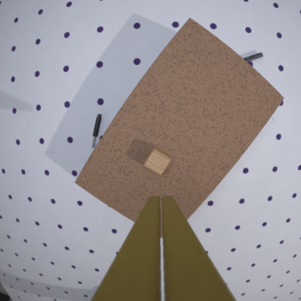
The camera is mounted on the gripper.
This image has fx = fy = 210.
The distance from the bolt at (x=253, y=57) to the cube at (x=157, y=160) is 20 cm.
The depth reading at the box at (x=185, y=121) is 22 cm.
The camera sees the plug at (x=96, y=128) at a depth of 29 cm.
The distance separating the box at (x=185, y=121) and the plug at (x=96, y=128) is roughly 14 cm.
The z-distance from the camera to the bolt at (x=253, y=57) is 25 cm.
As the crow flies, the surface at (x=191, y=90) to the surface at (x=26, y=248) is 47 cm.
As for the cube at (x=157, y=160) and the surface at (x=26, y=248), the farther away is the surface at (x=26, y=248).
